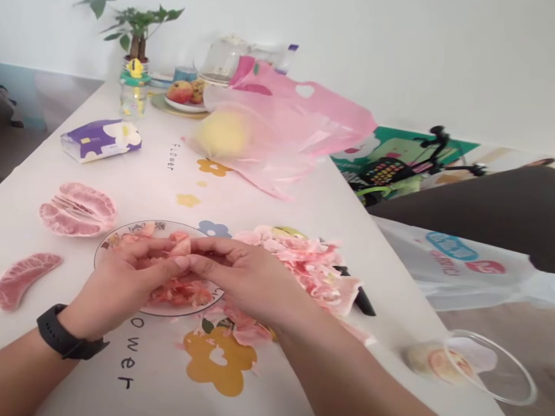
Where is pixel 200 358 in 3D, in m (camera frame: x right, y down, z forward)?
(-0.077, 0.246, 0.270)

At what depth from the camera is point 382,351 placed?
1.390 ft

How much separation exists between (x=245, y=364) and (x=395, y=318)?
273 mm

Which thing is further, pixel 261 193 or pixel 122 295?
pixel 261 193

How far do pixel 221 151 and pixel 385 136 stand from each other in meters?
1.235

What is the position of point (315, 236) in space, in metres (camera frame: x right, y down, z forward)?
(0.070, 0.078, 0.585)

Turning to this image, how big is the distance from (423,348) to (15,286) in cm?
55.8

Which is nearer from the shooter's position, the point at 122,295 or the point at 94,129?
the point at 122,295

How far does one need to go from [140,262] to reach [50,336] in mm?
123

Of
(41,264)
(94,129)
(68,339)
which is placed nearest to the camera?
(68,339)

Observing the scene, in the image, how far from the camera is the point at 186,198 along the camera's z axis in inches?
19.97

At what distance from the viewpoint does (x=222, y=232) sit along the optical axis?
0.471m

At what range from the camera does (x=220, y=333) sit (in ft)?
1.017

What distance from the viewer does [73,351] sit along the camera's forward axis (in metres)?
0.132

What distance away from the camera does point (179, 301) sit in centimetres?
29.1

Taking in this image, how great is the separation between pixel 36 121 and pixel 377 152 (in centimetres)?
184.9

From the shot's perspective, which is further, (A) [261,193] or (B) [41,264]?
(A) [261,193]

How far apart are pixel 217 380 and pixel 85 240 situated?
304 mm

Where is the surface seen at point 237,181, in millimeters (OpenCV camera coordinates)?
(-88, -86, 636)

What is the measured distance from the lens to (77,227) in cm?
27.7

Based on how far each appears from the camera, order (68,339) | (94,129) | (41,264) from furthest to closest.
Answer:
(94,129), (41,264), (68,339)

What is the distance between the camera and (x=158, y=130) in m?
0.691

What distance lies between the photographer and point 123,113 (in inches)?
26.13
